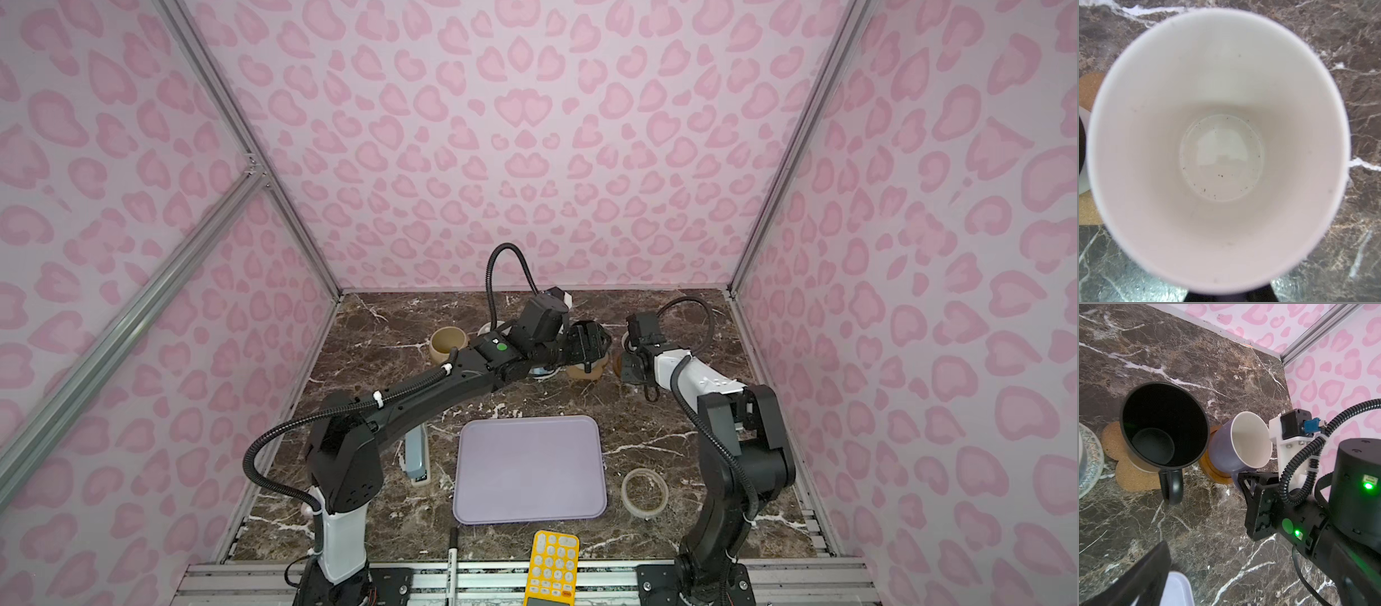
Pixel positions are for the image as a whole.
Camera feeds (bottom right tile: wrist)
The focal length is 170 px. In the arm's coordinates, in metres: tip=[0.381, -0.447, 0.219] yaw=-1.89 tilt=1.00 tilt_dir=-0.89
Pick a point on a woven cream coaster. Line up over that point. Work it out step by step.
Woven cream coaster: pixel (1092, 460)
Spot straight below the gripper: (1156, 531)
Error right in the image ~ -0.085 m
Error up in the image ~ 0.080 m
Image right, in the arm's axes = (cos(yaw), sin(yaw)) = (cos(-1.89), sin(-1.89)) = (-0.314, -0.949)
Image up, in the arm's axes = (-sin(yaw), cos(yaw)) = (0.949, -0.314)
Move = error right * image right + error up * image up = -0.085 * (-0.314, -0.949) + 0.080 * (0.949, -0.314) = (0.103, 0.056) m
New position = tip + move = (0.381, -0.447) + (0.103, 0.056) = (0.484, -0.391) m
Length of the move = sqrt(0.103**2 + 0.056**2) = 0.117 m
Lined up already (within 0.02 m)? 0.117 >= 0.02, so no
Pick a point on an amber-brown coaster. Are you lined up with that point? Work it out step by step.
Amber-brown coaster: pixel (1208, 471)
Spot straight below the gripper: (1156, 531)
Error right in the image ~ 0.068 m
Error up in the image ~ 0.088 m
Image right, in the arm's axes = (cos(yaw), sin(yaw)) = (cos(-1.89), sin(-1.89)) = (-0.314, -0.949)
Image up, in the arm's axes = (-sin(yaw), cos(yaw)) = (0.949, -0.314)
Move = error right * image right + error up * image up = 0.068 * (-0.314, -0.949) + 0.088 * (0.949, -0.314) = (0.062, -0.092) m
New position = tip + move = (0.381, -0.447) + (0.062, -0.092) = (0.443, -0.539) m
Length of the move = sqrt(0.062**2 + (-0.092)**2) = 0.111 m
Lined up (within 0.02 m)? 0.111 >= 0.02, so no
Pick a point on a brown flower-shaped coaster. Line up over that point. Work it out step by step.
Brown flower-shaped coaster: pixel (1131, 474)
Spot straight below the gripper: (1156, 531)
Error right in the image ~ -0.042 m
Error up in the image ~ 0.070 m
Image right, in the arm's axes = (cos(yaw), sin(yaw)) = (cos(-1.89), sin(-1.89)) = (-0.314, -0.949)
Image up, in the arm's axes = (-sin(yaw), cos(yaw)) = (0.949, -0.314)
Move = error right * image right + error up * image up = -0.042 * (-0.314, -0.949) + 0.070 * (0.949, -0.314) = (0.080, 0.018) m
New position = tip + move = (0.381, -0.447) + (0.080, 0.018) = (0.461, -0.429) m
Length of the move = sqrt(0.080**2 + 0.018**2) = 0.082 m
Lined up already (within 0.02 m)? 0.082 >= 0.02, so no
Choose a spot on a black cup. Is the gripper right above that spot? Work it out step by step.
Black cup: pixel (1163, 426)
Spot straight below the gripper: (1156, 531)
Error right in the image ~ -0.018 m (measured in the arm's xy plane; from this camera angle, the point appears right of the landing spot)
Error up in the image ~ 0.136 m
Image right, in the arm's axes = (cos(yaw), sin(yaw)) = (cos(-1.89), sin(-1.89)) = (-0.314, -0.949)
Image up, in the arm's axes = (-sin(yaw), cos(yaw)) = (0.949, -0.314)
Move = error right * image right + error up * image up = -0.018 * (-0.314, -0.949) + 0.136 * (0.949, -0.314) = (0.135, -0.026) m
New position = tip + move = (0.381, -0.447) + (0.135, -0.026) = (0.516, -0.473) m
Length of the move = sqrt(0.135**2 + (-0.026)**2) = 0.137 m
Lined up (within 0.02 m)? 0.137 >= 0.02, so no
